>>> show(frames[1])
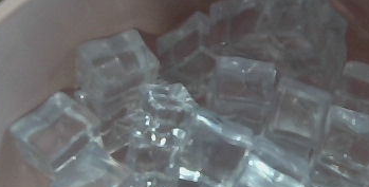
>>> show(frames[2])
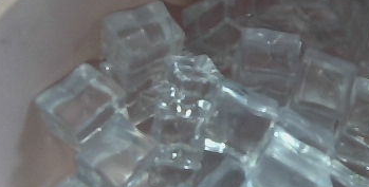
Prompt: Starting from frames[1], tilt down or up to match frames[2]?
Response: down

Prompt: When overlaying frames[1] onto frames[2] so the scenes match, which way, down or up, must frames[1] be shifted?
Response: up

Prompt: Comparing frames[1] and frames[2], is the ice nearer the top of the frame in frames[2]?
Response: yes

